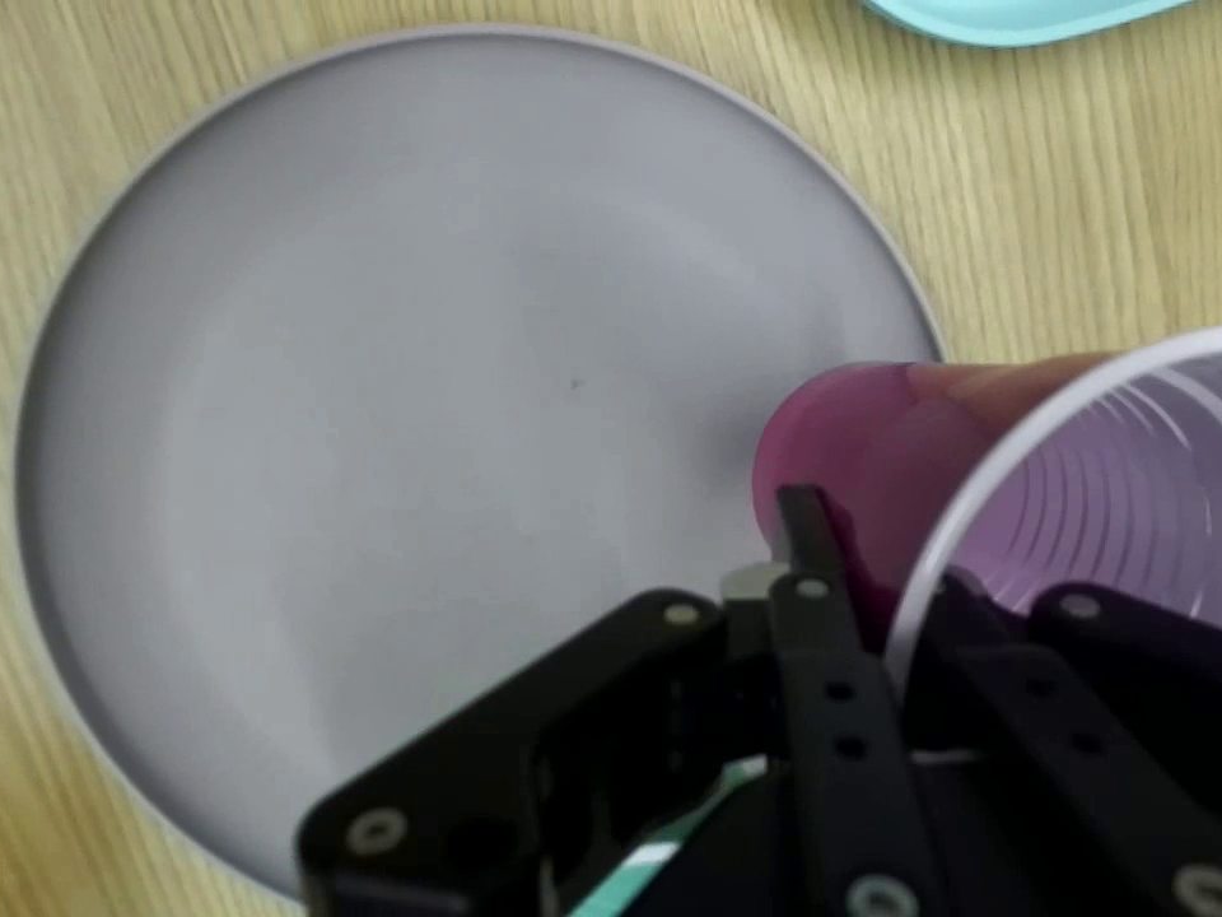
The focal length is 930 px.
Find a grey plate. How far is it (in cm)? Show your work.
Pixel: (457, 297)
Opposite edges: (49, 649), (777, 124)
Apparent span = √((777 - 49)² + (649 - 124)²) = 898 px
Physical span ≈ 25.2 cm
Distance from the camera = focal length · physical span / apparent span = 930 · 25.2 / 898 = 26.1 cm
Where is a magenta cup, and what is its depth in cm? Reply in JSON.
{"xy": [1221, 479], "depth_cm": 16.5}
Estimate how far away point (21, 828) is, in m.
0.284
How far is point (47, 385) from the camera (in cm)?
25.6
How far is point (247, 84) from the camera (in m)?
0.246
